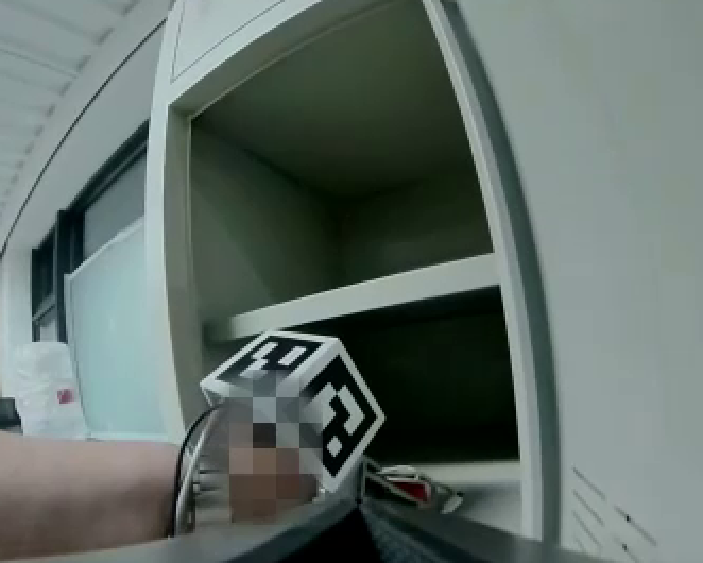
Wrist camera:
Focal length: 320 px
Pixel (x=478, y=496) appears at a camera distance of 26.2 cm.
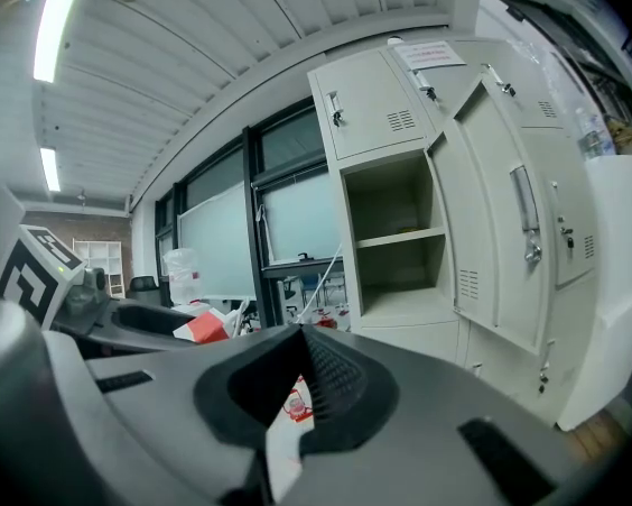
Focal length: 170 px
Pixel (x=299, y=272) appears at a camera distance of 134.6 cm.
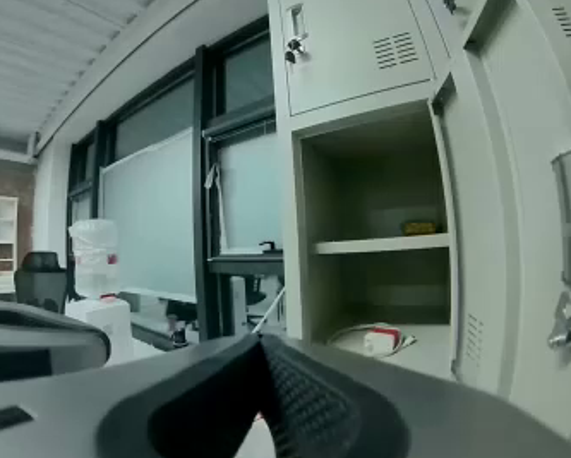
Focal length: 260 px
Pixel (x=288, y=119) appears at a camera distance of 47.0 cm.
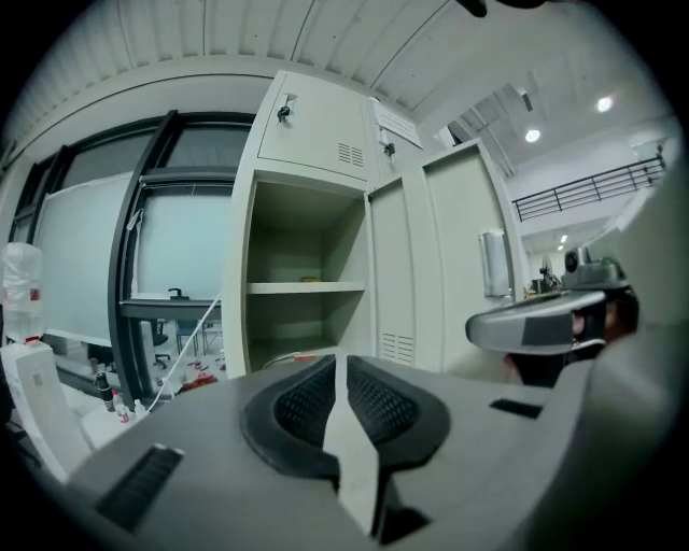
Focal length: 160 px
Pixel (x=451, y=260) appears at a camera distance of 22.8 cm.
